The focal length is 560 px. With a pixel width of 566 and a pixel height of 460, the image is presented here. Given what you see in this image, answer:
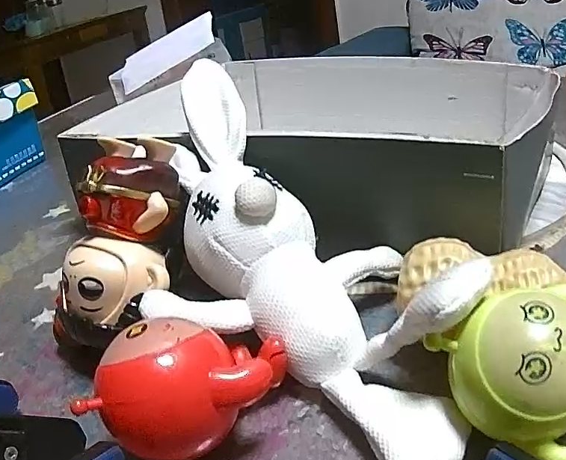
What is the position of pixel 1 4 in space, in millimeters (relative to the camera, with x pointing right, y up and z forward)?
(-1751, 1468, 2970)

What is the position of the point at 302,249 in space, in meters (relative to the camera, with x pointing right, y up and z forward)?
(0.008, -0.008, 0.224)

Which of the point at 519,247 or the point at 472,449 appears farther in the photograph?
the point at 519,247

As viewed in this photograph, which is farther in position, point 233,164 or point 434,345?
point 233,164

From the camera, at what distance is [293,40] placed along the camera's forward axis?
3.658m

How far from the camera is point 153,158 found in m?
0.246

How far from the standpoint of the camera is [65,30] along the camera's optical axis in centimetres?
209.8

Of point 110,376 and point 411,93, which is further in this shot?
point 411,93

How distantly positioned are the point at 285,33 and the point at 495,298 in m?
3.745

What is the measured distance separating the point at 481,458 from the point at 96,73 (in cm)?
291.9

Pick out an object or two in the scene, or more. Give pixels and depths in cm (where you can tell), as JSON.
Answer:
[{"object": "big-headed doll", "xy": [110, 274], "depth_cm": 22.5}, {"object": "green round toy", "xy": [528, 369], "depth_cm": 15.1}, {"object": "peanut toy", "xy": [454, 260]}, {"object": "red round toy", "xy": [170, 387], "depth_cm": 17.0}, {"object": "white plush rabbit", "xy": [276, 260], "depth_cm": 21.9}, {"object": "open grey box", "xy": [378, 170], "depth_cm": 23.1}]

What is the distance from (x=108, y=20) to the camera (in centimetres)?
226.6

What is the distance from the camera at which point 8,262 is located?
34.8 centimetres

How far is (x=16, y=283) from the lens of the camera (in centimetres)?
31.7

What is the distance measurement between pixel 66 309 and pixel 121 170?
0.065m

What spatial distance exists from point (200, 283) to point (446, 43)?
59.82 inches

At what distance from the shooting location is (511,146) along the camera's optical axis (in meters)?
0.214

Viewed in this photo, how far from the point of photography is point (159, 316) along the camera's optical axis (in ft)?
0.685
